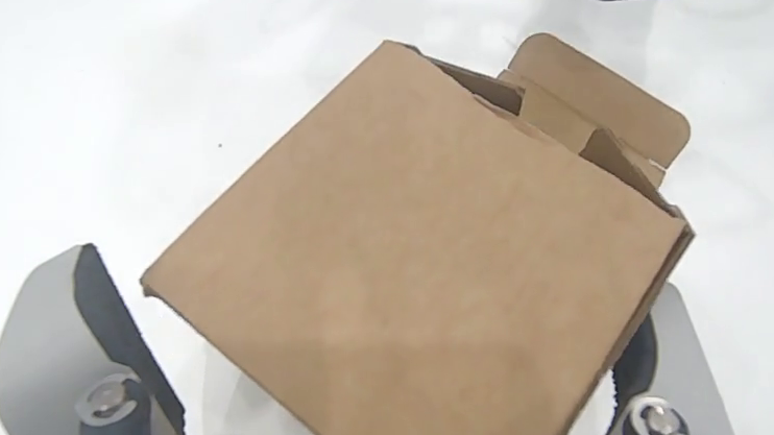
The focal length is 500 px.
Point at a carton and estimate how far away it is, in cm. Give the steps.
Pixel: (426, 330)
Edge pixels: (279, 140), (588, 398)
Span in pixels = √((588 − 279)² + (398 − 140)²) = 403 px
Physical span ≈ 8.2 cm
Depth = focal length × physical span / span in pixels = 500 × 8.2 / 403 = 10.2 cm
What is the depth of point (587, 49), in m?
0.228
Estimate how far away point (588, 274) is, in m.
0.100
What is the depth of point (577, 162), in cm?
10.9
